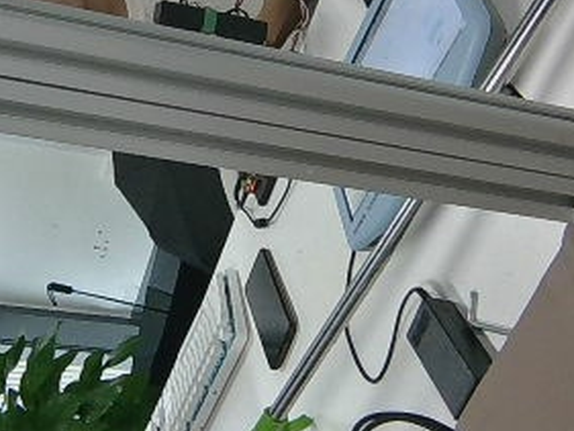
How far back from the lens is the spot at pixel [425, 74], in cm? Approximately 88.7 cm.
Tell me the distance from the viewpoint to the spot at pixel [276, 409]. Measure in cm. About 98.2 cm.
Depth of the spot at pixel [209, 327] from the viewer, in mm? Close to 1349 mm.
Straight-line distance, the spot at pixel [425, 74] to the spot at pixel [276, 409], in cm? It comes to 36.7 cm.
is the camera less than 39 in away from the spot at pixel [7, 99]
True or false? True
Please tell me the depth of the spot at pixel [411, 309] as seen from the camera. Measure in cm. 91.8 cm from the camera.
